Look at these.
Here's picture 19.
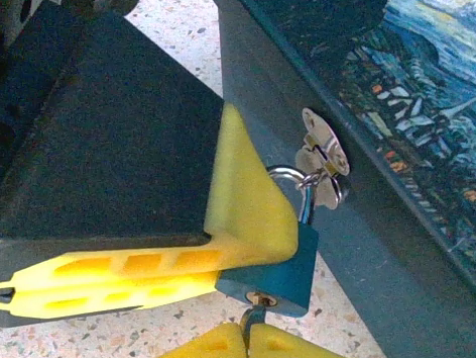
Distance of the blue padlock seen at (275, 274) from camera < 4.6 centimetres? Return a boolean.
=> False
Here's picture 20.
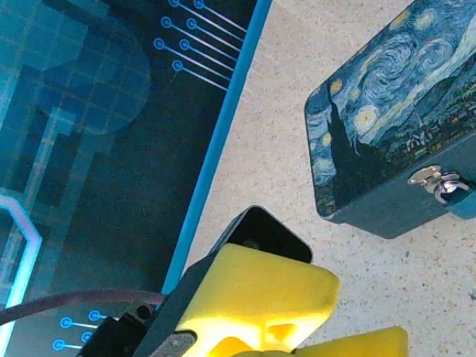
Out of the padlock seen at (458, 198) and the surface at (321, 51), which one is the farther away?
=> surface at (321, 51)
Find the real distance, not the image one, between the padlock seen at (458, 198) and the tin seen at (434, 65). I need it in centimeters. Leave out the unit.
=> 9.0
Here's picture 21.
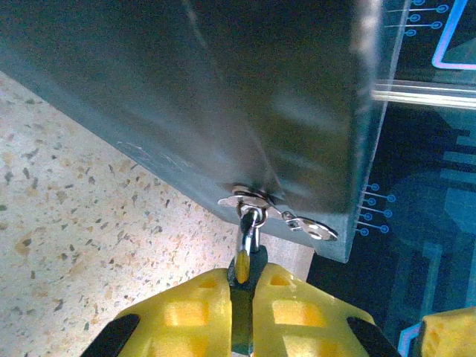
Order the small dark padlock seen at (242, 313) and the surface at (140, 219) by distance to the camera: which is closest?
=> small dark padlock seen at (242, 313)
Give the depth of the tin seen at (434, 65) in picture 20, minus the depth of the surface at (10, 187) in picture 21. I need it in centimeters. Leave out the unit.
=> 21.0
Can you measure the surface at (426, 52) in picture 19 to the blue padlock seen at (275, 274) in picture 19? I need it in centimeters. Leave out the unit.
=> 7.6
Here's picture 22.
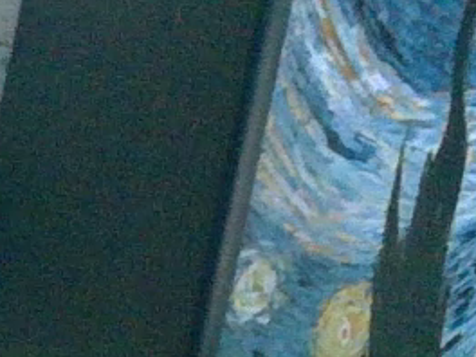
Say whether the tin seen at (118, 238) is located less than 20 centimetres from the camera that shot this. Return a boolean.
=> True
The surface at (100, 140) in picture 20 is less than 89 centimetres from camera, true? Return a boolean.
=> True
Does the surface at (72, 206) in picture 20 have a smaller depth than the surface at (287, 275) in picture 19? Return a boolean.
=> False
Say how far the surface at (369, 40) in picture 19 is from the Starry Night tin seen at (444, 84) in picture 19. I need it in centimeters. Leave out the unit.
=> 2.4
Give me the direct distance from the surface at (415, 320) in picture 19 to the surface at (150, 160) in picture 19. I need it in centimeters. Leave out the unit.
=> 8.6
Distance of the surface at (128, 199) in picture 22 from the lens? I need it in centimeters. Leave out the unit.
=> 8.4
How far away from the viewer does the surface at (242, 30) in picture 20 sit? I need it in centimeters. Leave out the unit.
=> 78.5
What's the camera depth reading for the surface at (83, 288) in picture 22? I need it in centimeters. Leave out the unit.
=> 8.8
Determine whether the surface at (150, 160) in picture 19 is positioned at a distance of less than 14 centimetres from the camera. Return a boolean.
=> True
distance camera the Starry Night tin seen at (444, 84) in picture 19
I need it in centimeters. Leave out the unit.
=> 10.6
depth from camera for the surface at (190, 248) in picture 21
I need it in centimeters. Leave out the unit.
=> 15.2
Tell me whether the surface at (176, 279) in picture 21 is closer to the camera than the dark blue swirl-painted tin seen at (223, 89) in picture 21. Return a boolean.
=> False
